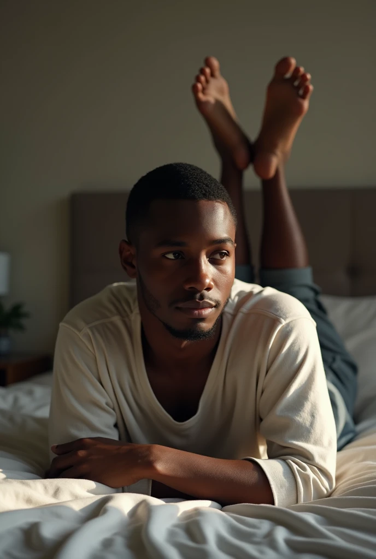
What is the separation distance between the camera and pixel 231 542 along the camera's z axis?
73 centimetres

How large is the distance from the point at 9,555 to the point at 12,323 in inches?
86.0

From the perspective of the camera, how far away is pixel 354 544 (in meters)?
0.72

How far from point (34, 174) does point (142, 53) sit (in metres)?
0.83

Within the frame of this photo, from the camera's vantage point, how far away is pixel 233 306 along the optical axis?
1.22 meters

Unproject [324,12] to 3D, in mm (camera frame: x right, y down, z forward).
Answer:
(647, -1267, 2732)

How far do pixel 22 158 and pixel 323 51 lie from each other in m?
1.61

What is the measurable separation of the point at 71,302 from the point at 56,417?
1751 millimetres

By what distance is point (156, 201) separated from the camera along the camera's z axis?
42.8 inches

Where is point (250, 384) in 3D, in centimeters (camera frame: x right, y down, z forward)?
(12, 21, 113)

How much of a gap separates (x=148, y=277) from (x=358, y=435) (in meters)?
0.73

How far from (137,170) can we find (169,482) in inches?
84.4

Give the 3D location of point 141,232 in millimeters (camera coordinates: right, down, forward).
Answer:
(-91, -92, 1117)

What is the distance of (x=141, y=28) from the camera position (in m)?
2.89

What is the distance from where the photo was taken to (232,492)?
0.97 metres

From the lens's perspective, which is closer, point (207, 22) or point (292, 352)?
point (292, 352)

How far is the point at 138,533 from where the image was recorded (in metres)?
0.77

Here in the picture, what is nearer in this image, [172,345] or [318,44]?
[172,345]

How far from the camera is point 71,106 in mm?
2977

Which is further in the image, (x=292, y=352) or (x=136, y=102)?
(x=136, y=102)

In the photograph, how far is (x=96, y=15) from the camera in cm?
293
